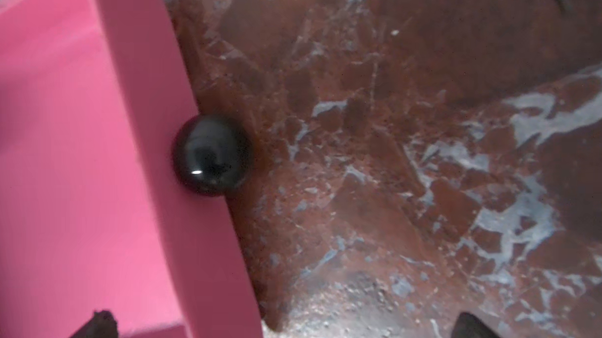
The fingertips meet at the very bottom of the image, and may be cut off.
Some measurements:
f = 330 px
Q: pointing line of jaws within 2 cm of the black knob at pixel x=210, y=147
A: nope
